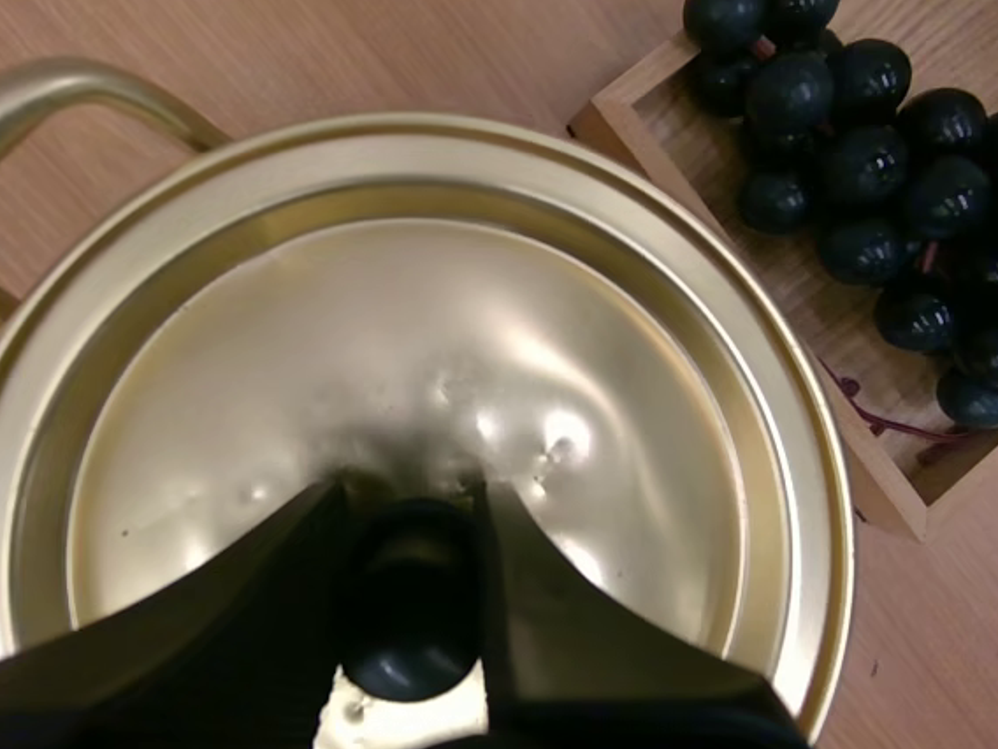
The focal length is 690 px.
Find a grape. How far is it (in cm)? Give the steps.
Location: (872, 192)
Edges: (823, 167), (905, 167)
Apparent size = 905 - 823 = 82 px
Physical size ≈ 1.9 cm
Depth = focal length × physical size / apparent size = 690 × 1.9 / 82 = 16.0 cm
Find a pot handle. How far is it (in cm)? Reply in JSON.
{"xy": [20, 102], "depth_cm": 10.2}
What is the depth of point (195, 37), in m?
0.192
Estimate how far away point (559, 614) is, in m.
0.073
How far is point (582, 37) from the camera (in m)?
0.206
